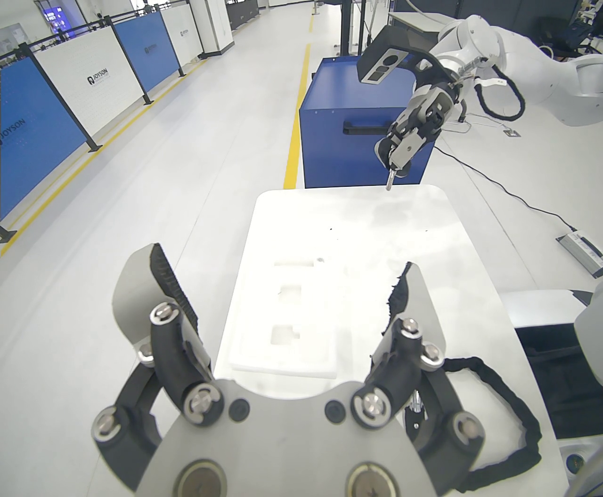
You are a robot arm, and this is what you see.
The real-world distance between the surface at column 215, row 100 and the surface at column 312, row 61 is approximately 1.9 m.
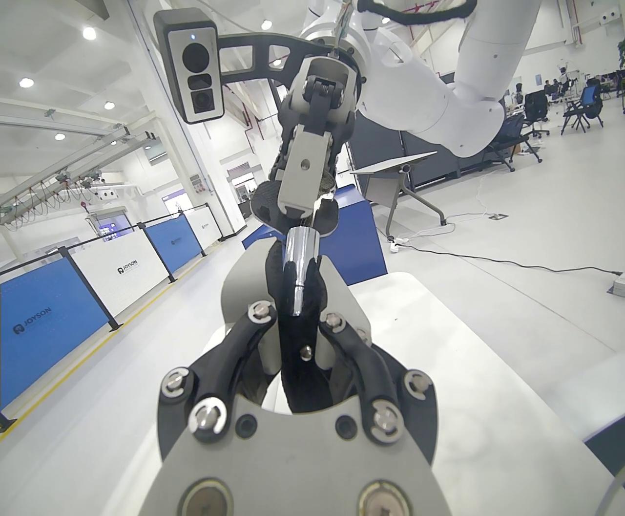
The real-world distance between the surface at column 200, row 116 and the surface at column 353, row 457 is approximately 0.2 m.
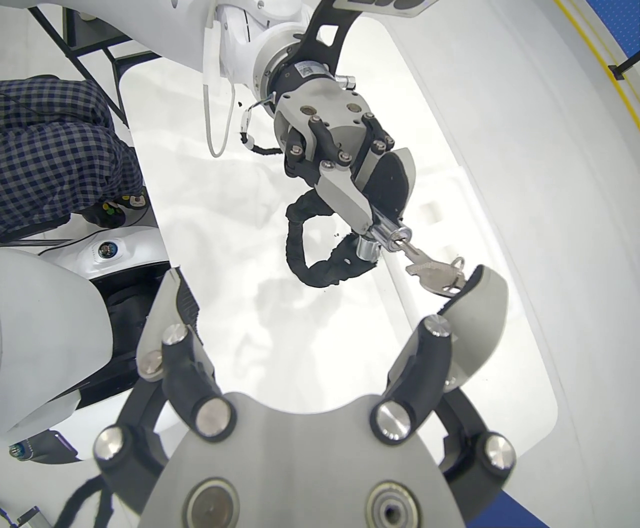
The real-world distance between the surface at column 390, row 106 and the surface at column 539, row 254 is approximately 1.2 m.
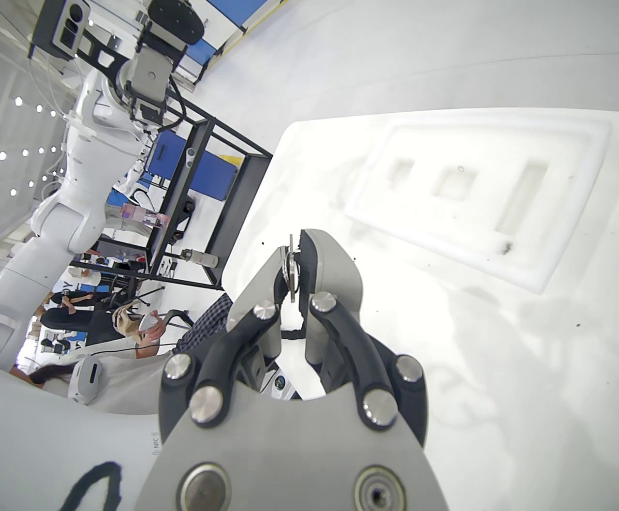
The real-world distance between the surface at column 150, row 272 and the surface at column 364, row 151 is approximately 1.1 m.
